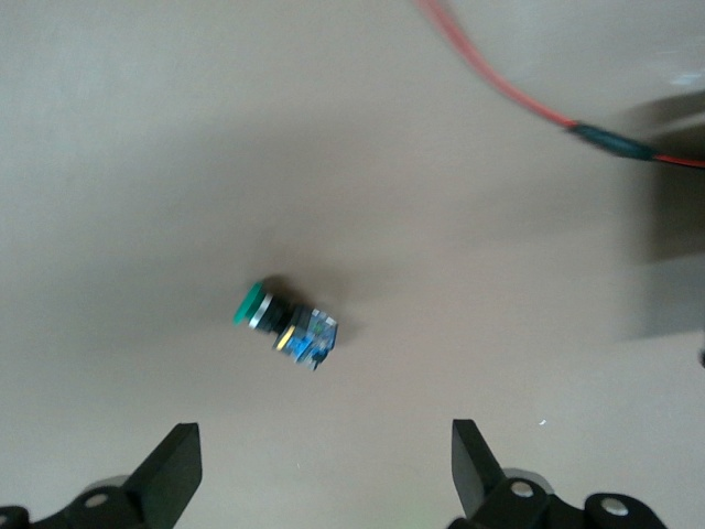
[INFO] measured depth of the point at 43,346: 39.1 centimetres
[INFO] d(the point at 43,346, the point at 87,95): 24.2 centimetres
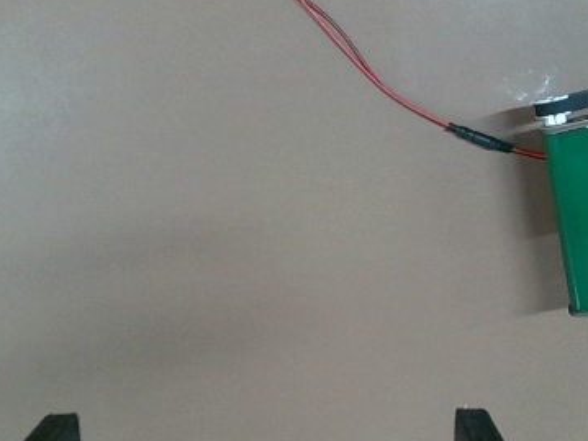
[INFO] measured depth of the point at 377,213: 57.4 centimetres
[INFO] d(the point at 331,31, the point at 228,200): 17.6 centimetres
